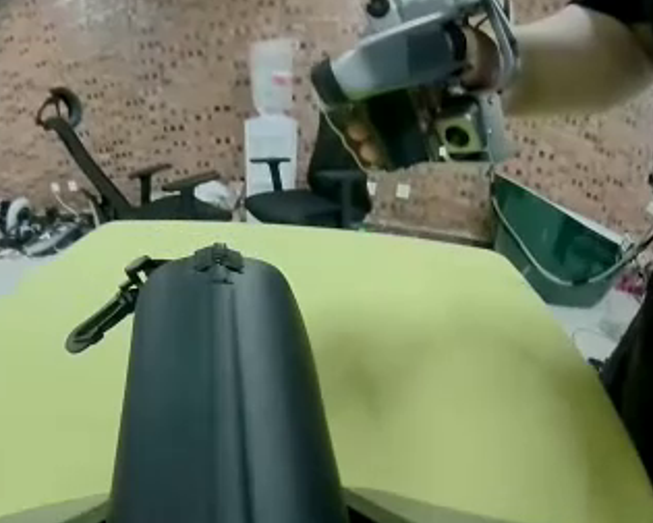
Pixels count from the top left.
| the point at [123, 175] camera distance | 2.4 meters |
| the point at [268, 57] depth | 1.9 meters |
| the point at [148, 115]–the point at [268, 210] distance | 1.6 meters |
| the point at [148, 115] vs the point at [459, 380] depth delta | 2.0 meters |
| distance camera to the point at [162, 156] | 2.4 meters |
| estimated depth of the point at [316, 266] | 0.4 meters |
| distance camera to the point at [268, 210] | 1.6 meters |
